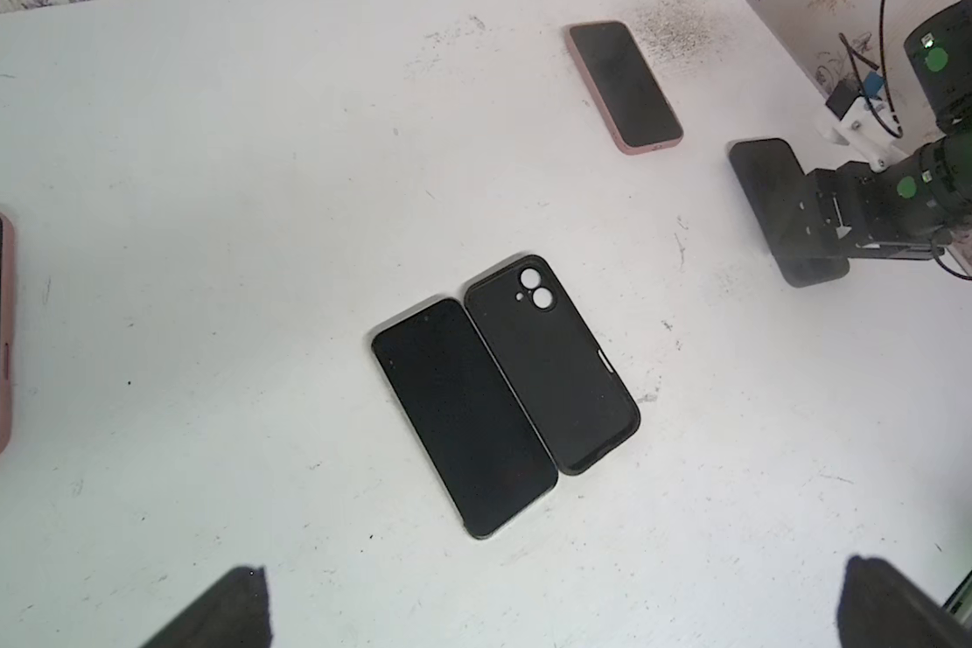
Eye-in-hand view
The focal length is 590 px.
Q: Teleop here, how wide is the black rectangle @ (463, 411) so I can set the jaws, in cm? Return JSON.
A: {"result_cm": 6.8}
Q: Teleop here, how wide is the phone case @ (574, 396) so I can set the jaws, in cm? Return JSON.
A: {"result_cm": 7.4}
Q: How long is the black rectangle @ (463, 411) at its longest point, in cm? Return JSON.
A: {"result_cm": 14.5}
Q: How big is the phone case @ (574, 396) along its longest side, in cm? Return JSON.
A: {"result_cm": 15.0}
